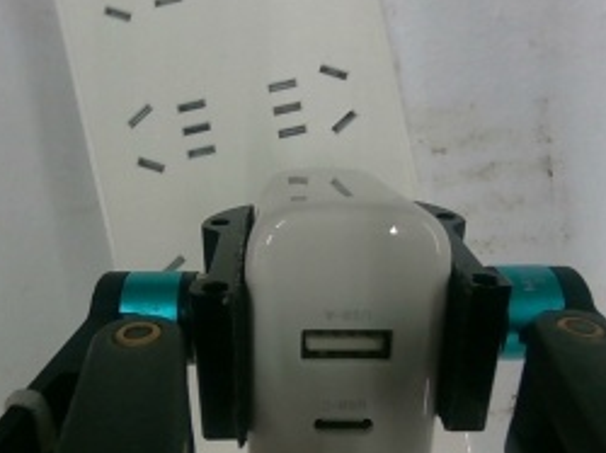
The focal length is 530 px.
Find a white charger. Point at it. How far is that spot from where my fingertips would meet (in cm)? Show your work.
Where the fingertips would meet: at (327, 308), depth ~ 11.2 cm
White charger: at (347, 248), depth ~ 8.6 cm
Ahead = object depth - fingertip depth = 8.6 - 11.2 = -2.6 cm
Right of the fingertips ~ 0.1 cm
Down from the fingertips ~ -1.1 cm
Total distance = sqrt(ahead**2 + right**2 + down**2) = sqrt((-2.6)**2 + 0.1**2 + (-1.1)**2) = 2.8 cm
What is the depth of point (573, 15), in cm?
16.9
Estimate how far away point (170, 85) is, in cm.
14.3
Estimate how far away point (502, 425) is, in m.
0.173
